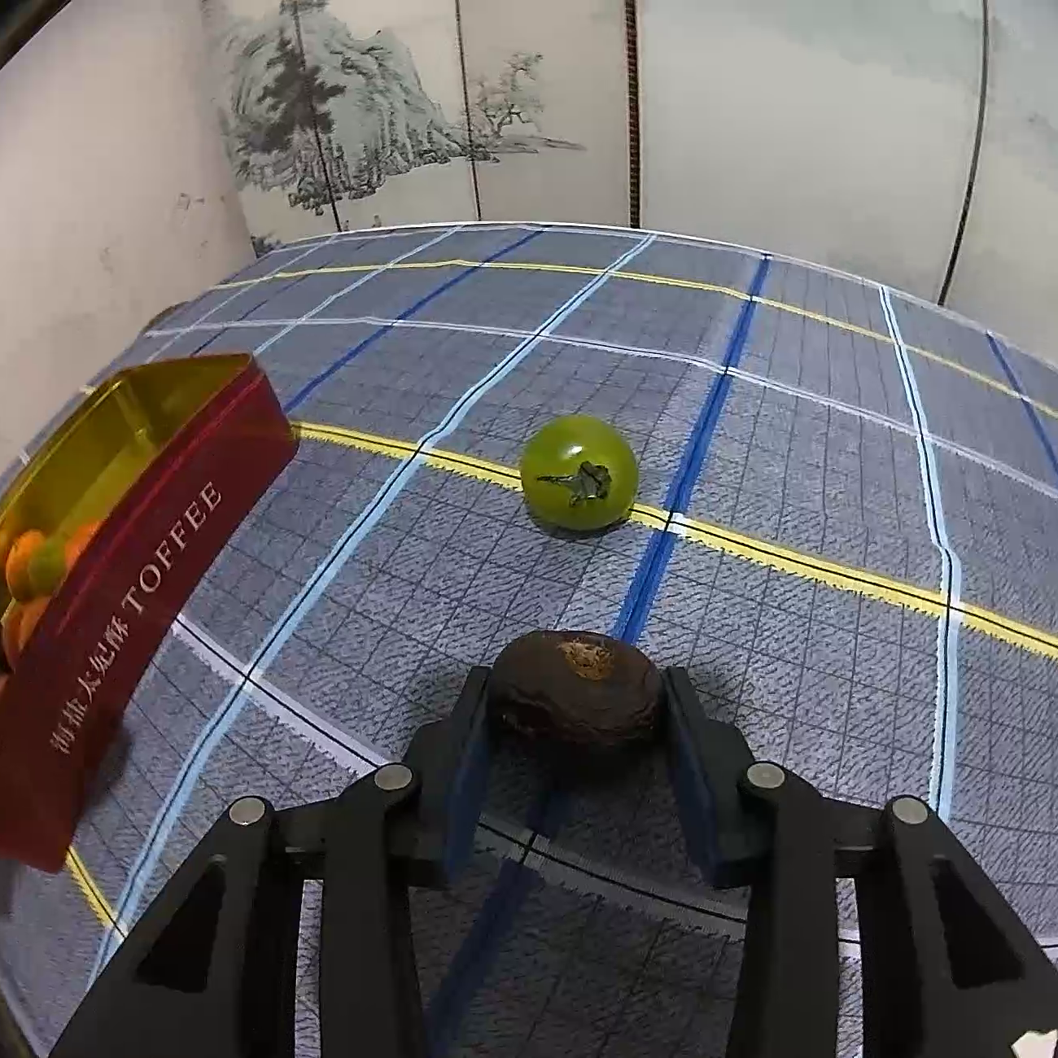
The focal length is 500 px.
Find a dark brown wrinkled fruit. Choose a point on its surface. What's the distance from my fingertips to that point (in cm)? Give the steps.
Where the fingertips would meet: at (577, 690), depth ≈ 12.9 cm
Dark brown wrinkled fruit: at (562, 688), depth ≈ 10.1 cm
Forward = object depth − fingertip depth = 10.1 − 12.9 = -2.8 cm
Right of the fingertips ≈ -0.3 cm
Down from the fingertips ≈ -0.8 cm
Straight-line distance = √(forward² + right² + down²) = √((-2.8)² + (-0.3)² + (-0.8)²) = 2.9 cm
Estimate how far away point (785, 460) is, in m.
0.186
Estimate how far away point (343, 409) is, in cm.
22.3
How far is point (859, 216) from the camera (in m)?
0.504
